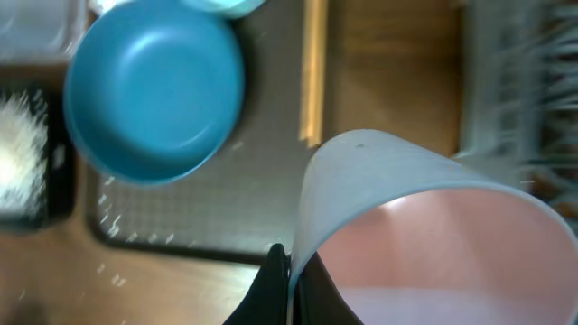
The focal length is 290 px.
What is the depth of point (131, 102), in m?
0.358
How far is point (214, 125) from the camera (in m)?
0.340
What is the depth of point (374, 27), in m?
0.317
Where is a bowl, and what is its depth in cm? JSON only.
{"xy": [153, 87], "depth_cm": 35.6}
